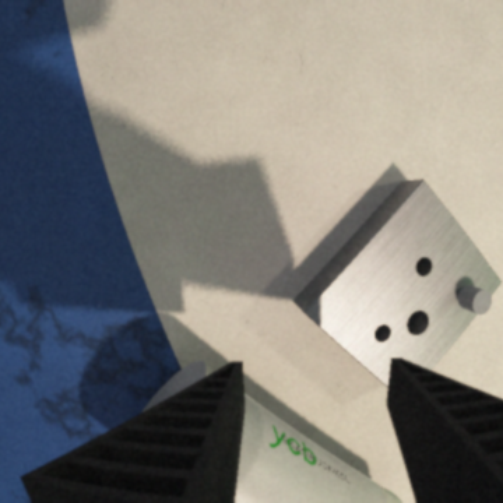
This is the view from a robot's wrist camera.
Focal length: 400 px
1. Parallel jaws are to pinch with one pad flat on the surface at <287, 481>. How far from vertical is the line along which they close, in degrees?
44°
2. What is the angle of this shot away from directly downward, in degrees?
10°
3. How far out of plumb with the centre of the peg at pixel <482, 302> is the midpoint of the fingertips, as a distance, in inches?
4 inches
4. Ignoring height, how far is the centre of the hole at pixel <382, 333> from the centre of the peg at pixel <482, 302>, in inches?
2 inches
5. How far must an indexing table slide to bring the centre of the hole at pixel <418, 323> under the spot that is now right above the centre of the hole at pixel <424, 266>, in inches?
1 inch
